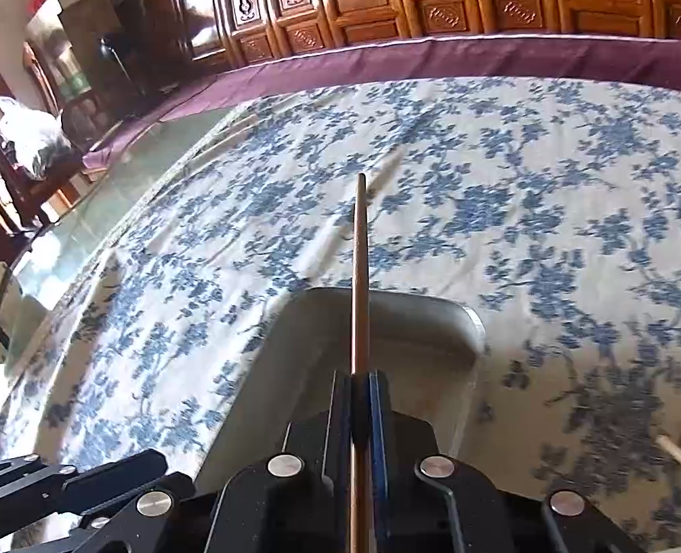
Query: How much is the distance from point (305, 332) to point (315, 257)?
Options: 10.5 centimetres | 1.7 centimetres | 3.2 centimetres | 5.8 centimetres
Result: 10.5 centimetres
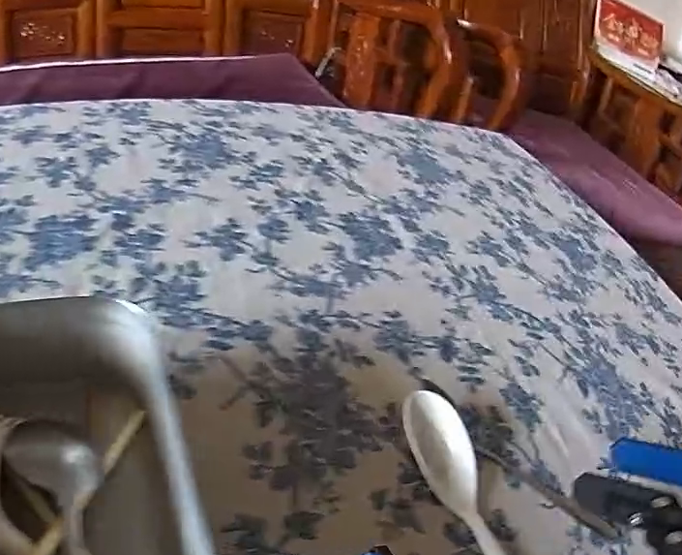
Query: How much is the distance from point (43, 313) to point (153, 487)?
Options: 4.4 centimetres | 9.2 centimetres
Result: 9.2 centimetres
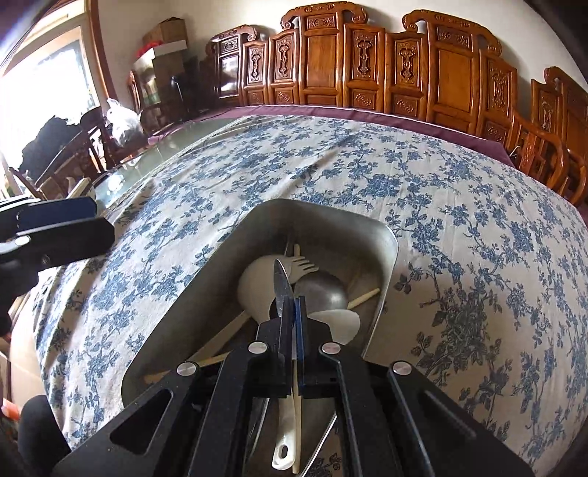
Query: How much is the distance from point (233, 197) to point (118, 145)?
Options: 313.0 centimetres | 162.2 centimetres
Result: 162.2 centimetres
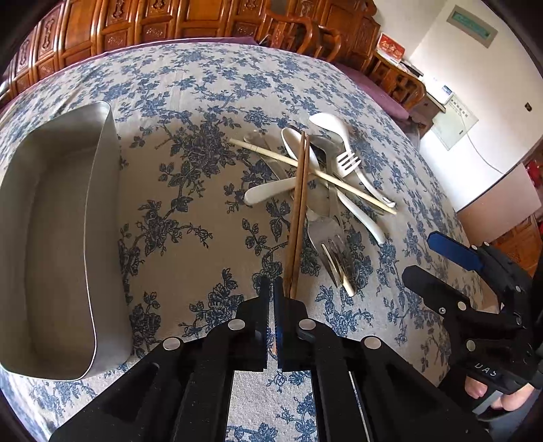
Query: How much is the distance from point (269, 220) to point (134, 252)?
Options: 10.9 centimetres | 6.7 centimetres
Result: 10.9 centimetres
